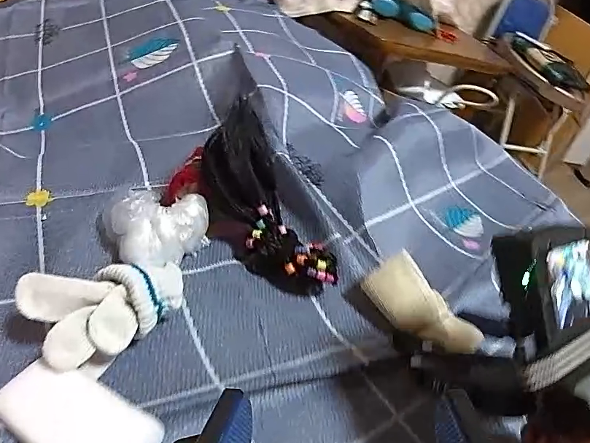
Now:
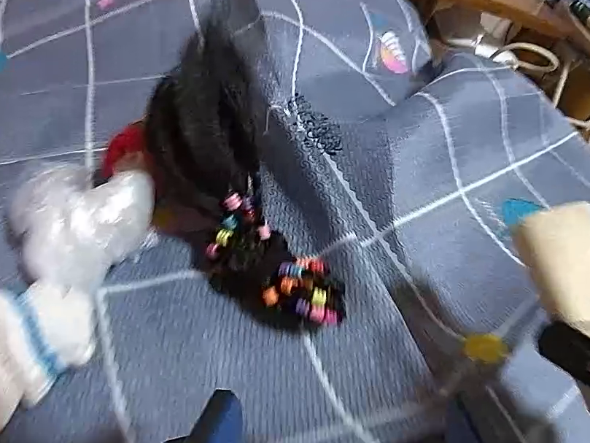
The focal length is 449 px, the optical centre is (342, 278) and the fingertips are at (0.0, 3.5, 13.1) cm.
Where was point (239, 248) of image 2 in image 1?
[267, 240]
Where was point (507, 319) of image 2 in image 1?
[452, 283]
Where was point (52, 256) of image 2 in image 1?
[145, 248]
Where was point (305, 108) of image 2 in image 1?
[294, 154]
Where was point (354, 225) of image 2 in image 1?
[338, 228]
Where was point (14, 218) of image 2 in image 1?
[115, 224]
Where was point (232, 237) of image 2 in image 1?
[262, 233]
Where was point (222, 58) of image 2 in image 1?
[249, 120]
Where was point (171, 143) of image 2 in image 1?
[221, 175]
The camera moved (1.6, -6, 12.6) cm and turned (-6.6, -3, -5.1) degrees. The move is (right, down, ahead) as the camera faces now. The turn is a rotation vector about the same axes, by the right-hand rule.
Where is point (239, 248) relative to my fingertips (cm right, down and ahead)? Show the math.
Same point in image 1: (267, 240)
Lens distortion: small
Without the rotation = (267, 240) rotated by (6.6, 3, 5.1) degrees = (296, 182)
Parallax in y = 182 - 248 = -66 px
Pixels from centre = 182 - 278 = -96 px
Depth = (focal length * move down - pixels from centre * move ahead) / parallax = (449 * (-6) - (-96) * 12.6) / (-66) = (-2694 - (-1209.6)) / (-66) = -1484.4 / (-66) = 22.5 cm
Right of the camera = (x - centre x) * depth / focal length = (239 - 342) * 22.5 / 449 = -5.2 cm
Down from the camera = (y - centre y) * depth / focal length = (248 - 278) * 22.5 / 449 = -1.5 cm
From the fingertips = (right, down, depth) - fingertips = (-5.2, -1.5, 22.5) - (0.0, 3.5, 13.1) = (-5.2, -5.0, 9.4) cm
If I closed now, would that point be between the fingertips? no
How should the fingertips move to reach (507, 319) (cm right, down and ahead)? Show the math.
Same point in image 1: (452, 283)
Lens distortion: small
Without the rotation = (452, 283) rotated by (6.6, 3, 5.1) degrees = (479, 242)
Parallax in y = 242 - 319 = -77 px
Pixels from centre = 242 - 278 = -36 px
Depth = (focal length * move down - pixels from centre * move ahead) / parallax = (449 * (-6) - (-36) * 12.6) / (-77) = (-2694 - (-453.6)) / (-77) = -2240.4 / (-77) = 29.1 cm
Right of the camera: about 11.3 cm
Down from the camera: about 2.8 cm
From the fingertips = (right, down, depth) - fingertips = (11.3, 2.8, 29.1) - (0.0, 3.5, 13.1) = (11.3, -0.7, 16.0) cm
If I closed now, would that point be between the fingertips? no
